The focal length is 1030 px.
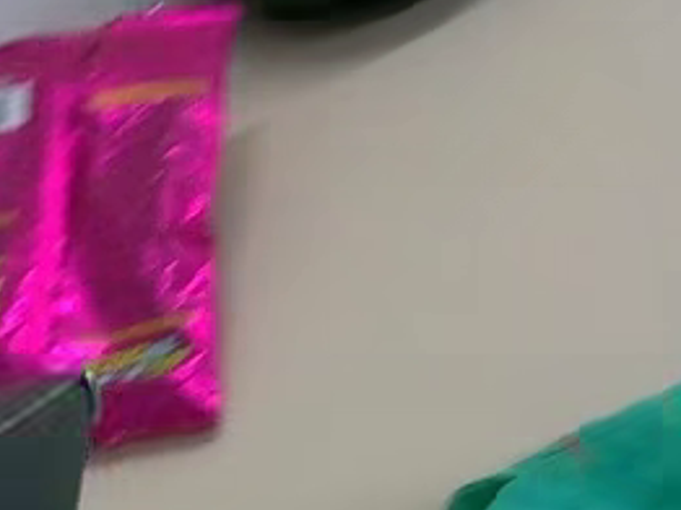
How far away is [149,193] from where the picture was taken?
395mm

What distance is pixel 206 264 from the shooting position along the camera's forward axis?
0.375 metres

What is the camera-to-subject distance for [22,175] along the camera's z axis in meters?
0.404

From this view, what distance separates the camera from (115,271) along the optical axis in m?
0.378

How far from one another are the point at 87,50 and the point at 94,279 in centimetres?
11.5

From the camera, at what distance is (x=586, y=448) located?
250mm

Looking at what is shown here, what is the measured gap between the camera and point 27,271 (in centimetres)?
37.8

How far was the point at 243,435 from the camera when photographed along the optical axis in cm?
33.9

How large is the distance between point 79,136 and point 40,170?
23 millimetres

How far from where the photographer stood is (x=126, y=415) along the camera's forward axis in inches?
13.72

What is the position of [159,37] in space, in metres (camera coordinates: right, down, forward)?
(-0.077, -0.092, 0.439)

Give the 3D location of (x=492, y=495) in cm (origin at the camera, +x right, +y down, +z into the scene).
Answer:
(3.8, 6.0, 25.4)

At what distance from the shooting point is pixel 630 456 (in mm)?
243

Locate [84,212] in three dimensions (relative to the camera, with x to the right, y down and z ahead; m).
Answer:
(-0.099, -0.016, 0.397)
